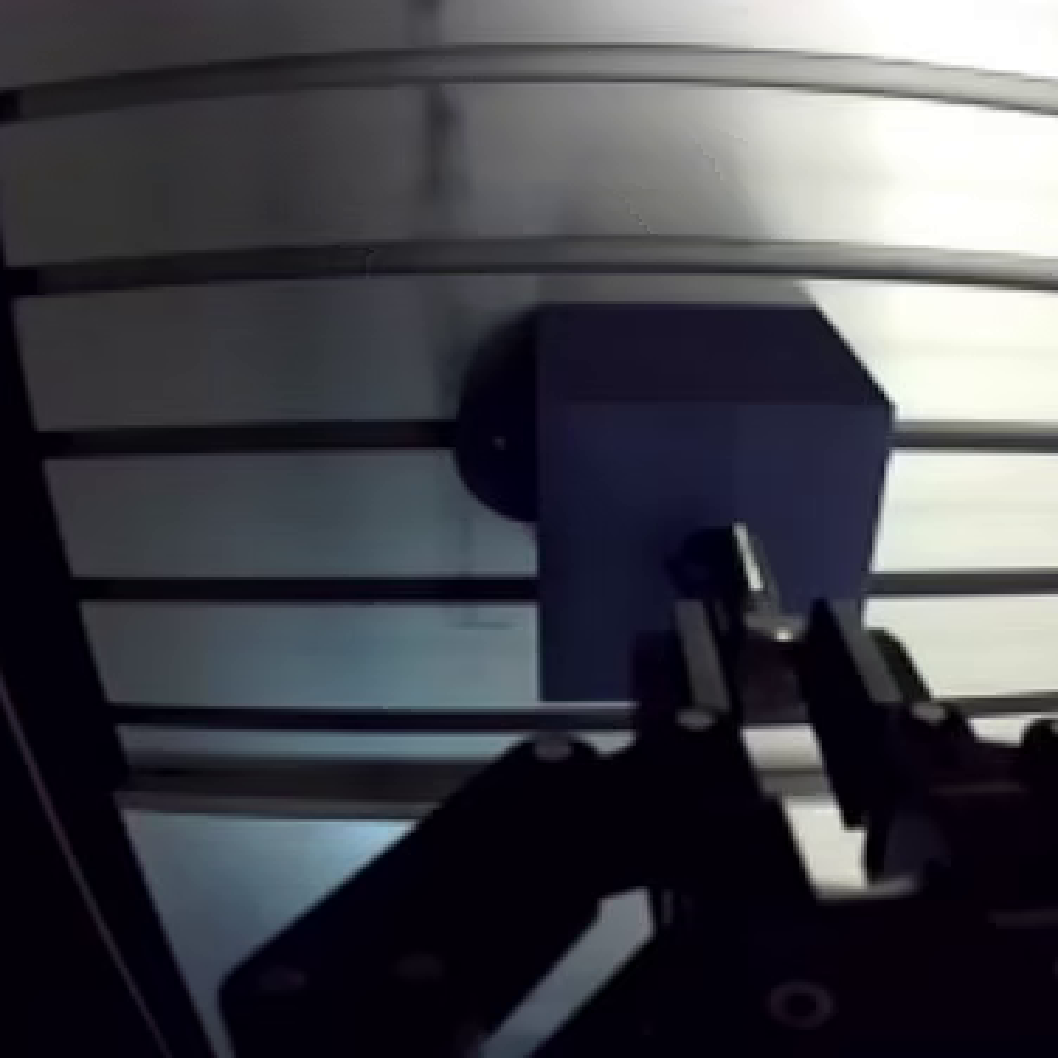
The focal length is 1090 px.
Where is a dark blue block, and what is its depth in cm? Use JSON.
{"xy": [716, 417], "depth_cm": 22.0}
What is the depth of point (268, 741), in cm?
35.0
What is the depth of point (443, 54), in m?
0.249
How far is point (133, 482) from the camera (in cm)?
30.0
